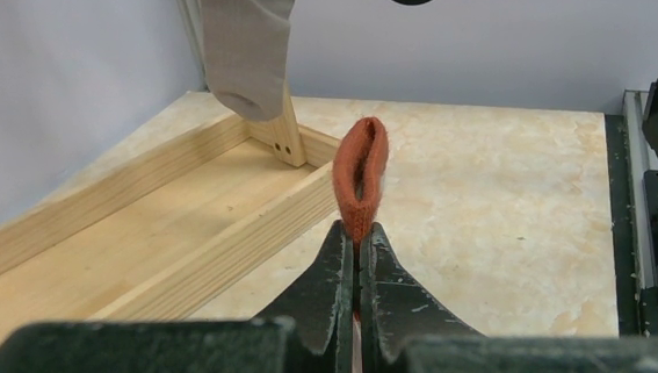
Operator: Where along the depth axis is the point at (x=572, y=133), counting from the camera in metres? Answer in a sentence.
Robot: The depth is 0.635 m.
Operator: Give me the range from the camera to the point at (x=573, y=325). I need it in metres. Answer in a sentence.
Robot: I'd estimate 0.404 m.
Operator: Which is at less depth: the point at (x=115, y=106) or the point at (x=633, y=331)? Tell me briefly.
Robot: The point at (x=633, y=331), by the look of it.
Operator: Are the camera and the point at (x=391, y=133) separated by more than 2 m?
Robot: no
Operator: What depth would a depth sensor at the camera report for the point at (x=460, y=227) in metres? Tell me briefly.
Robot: Close to 0.523 m.
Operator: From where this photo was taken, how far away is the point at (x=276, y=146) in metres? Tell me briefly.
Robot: Estimated at 0.668 m.
